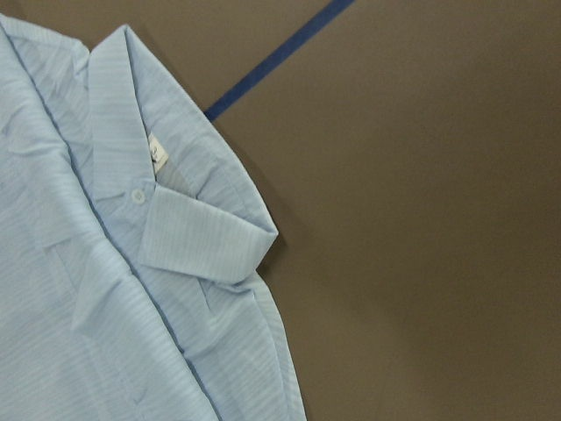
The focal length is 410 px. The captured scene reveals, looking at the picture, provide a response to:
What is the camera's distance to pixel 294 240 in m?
0.266

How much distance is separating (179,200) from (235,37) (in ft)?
0.388

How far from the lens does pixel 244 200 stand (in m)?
0.273

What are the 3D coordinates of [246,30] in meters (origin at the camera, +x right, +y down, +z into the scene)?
(-0.023, -0.119, 0.269)

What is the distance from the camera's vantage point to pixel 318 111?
0.255 metres

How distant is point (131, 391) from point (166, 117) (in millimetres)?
210

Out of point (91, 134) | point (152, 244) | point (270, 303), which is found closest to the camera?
point (270, 303)

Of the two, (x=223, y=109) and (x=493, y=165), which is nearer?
(x=493, y=165)

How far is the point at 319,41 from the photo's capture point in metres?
0.252

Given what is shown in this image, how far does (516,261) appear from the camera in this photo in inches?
8.67

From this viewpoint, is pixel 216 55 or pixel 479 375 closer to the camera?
pixel 479 375

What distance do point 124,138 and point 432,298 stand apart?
9.56 inches

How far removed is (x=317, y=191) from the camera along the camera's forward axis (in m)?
0.258

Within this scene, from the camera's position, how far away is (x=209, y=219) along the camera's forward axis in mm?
281

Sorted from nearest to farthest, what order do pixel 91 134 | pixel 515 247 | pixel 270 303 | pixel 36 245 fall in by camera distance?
1. pixel 515 247
2. pixel 270 303
3. pixel 91 134
4. pixel 36 245

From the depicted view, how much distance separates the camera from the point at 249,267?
0.868 feet

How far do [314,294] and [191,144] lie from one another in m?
0.133

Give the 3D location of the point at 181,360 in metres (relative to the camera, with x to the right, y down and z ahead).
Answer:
(-0.072, 0.109, 0.293)

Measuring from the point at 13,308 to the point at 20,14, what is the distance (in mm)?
257

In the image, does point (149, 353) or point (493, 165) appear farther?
point (149, 353)

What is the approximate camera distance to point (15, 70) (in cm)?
35.0

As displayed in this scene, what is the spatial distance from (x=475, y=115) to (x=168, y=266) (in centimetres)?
22.3

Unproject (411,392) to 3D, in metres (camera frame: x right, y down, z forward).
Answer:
(0.078, 0.110, 0.243)
